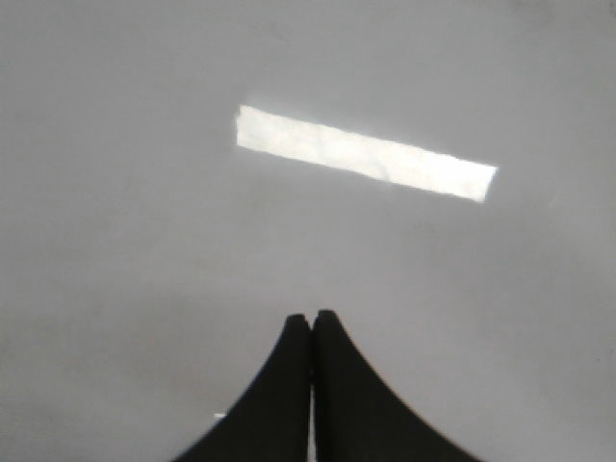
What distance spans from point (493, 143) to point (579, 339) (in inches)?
3.94

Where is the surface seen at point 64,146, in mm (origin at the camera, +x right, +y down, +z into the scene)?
(-111, -33, 213)

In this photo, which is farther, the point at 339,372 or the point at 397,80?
the point at 397,80

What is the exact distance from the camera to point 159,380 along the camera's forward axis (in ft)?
0.643

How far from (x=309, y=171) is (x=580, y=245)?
0.135 meters

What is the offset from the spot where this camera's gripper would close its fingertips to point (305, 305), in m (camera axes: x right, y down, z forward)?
(-0.003, 0.004, 0.084)

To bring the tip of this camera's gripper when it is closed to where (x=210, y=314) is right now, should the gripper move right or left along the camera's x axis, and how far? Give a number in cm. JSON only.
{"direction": "left", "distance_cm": 4.3}

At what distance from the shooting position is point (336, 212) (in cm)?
21.5

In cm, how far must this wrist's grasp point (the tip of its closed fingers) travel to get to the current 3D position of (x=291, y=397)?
4.0

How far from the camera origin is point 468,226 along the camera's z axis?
22.5cm

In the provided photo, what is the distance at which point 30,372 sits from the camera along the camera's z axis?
197 mm

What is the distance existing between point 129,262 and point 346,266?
9.3 cm

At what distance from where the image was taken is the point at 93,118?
21.8cm

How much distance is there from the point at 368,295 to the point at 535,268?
8.2cm

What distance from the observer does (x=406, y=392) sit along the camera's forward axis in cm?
20.2

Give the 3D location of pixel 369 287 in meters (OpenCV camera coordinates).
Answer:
(0.025, 0.029, 0.209)

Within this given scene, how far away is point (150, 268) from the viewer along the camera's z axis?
0.653 ft

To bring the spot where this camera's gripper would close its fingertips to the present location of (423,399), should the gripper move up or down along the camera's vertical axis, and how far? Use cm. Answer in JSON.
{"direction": "down", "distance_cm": 4.5}

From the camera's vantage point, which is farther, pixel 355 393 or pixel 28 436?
pixel 28 436

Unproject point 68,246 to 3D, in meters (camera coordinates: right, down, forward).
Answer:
(-0.102, 0.011, 0.200)

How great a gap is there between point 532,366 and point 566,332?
0.023 meters

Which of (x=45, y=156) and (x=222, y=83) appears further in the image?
(x=222, y=83)

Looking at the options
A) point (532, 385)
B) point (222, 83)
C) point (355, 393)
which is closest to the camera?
point (355, 393)

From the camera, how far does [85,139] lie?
0.215 m

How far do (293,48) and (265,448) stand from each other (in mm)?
219

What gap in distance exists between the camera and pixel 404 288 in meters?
0.213

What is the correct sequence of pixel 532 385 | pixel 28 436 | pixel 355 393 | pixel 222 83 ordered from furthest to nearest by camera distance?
1. pixel 222 83
2. pixel 532 385
3. pixel 28 436
4. pixel 355 393
